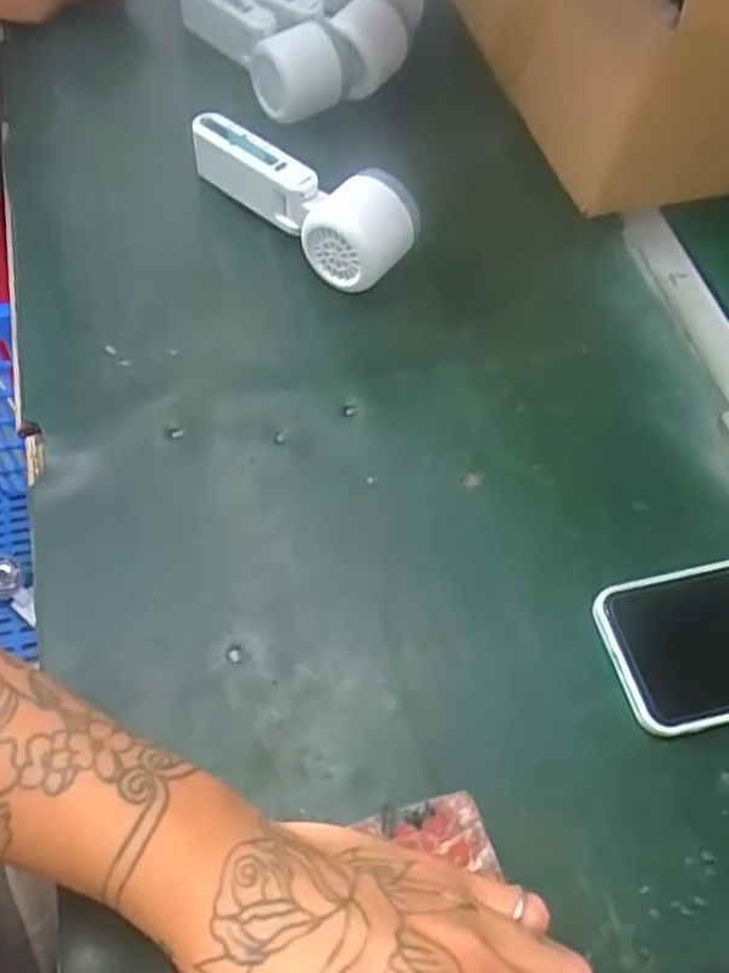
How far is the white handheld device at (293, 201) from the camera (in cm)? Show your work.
Edges: (201, 113), (387, 272)
Real size ≈ 15.9 cm
Size in pixels = √((387 − 201)² + (272 − 113)²) = 245 px
Focal length ≈ 790 px
Distance from the camera = focal length × real size ÷ size in pixels = 790 × 15.9 ÷ 245 = 51.3 cm
